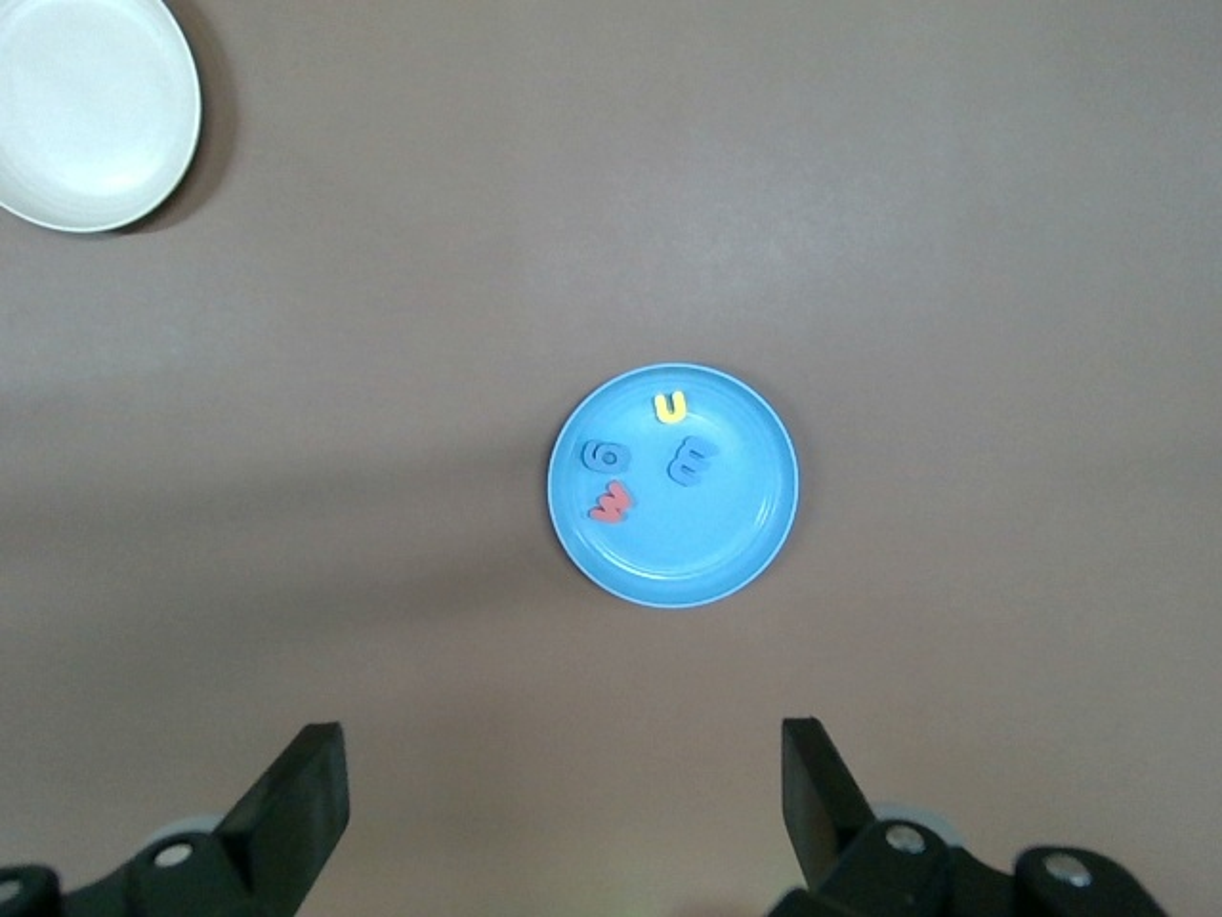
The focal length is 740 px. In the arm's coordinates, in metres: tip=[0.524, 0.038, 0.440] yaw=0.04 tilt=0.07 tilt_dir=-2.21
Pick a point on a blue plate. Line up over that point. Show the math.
Blue plate: at (673, 472)
Spot straight below the gripper: (618, 445)
Gap right in the picture ≈ 0.043 m
Gap up in the picture ≈ -0.022 m
Picture right, in the arm's axes = (cos(yaw), sin(yaw)) = (cos(0.04), sin(0.04)) = (0.999, 0.040)
Picture up, in the arm's axes = (-sin(yaw), cos(yaw)) = (-0.040, 0.999)
Move = gap right × picture right + gap up × picture up = 0.043 × (0.999, 0.040) + (-0.022) × (-0.040, 0.999) = (0.044, -0.020) m
Target = tip + move = (0.524, 0.038) + (0.044, -0.020) = (0.568, 0.018) m
Distance to move = √(0.044² + (-0.020)²) = 0.048 m
Lined up to begin with (within 0.02 m)? 0.048 ≥ 0.02, so no
